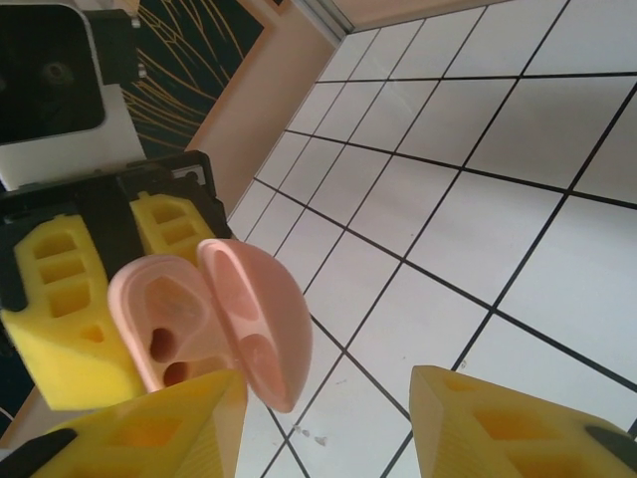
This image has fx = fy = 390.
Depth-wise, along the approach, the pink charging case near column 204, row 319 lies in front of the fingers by 1.2 cm.
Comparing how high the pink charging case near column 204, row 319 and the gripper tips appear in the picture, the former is higher.
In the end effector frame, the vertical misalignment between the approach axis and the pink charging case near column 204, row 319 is 1.1 cm up.
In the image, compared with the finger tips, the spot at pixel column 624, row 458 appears lower.
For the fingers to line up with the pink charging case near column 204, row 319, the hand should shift 3.1 cm left.
